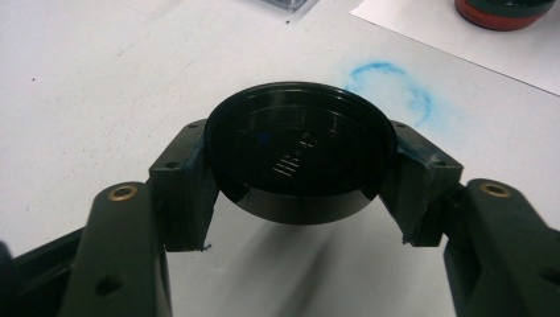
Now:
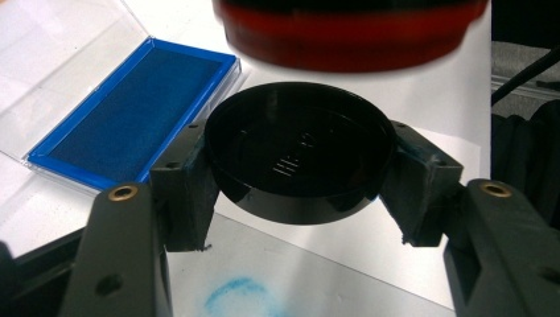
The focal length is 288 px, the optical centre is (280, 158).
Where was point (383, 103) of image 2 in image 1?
out of view
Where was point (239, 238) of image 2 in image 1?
[381, 37]
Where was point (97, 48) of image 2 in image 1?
out of view
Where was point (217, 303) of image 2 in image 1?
[360, 75]
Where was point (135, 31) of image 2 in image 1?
out of view
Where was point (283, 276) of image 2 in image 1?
[421, 67]
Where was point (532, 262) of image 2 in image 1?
on the gripper
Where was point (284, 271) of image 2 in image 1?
[423, 64]
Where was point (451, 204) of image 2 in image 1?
on the gripper
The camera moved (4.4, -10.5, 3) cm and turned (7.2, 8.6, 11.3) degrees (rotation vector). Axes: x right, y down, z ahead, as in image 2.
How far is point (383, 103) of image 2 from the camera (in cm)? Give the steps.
In image 1: out of view, so can't triangulate
Depth by eye: about 21.3 cm
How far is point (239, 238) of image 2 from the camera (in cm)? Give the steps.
In image 1: (381, 37)
Lens distortion: small
With the camera's turn undone = (381, 37) rotated by (-7.2, -8.6, -11.3) degrees = (311, 69)
Disparity in y = 69 - 238 = -169 px
Pixels from centre = 69 - 158 = -89 px
Depth = (focal length * move down - pixels from centre * move ahead) / disparity = (288 * (-10.5) - (-89) * 3) / (-169) = (-3024 - (-267)) / (-169) = -2757 / (-169) = 16.3 cm
